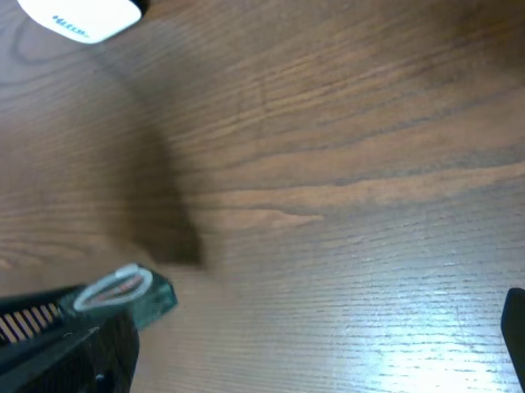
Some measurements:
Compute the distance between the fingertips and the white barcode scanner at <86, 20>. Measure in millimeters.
approx. 345mm
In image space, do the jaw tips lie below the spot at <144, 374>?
no
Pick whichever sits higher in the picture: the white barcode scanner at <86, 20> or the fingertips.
the white barcode scanner at <86, 20>
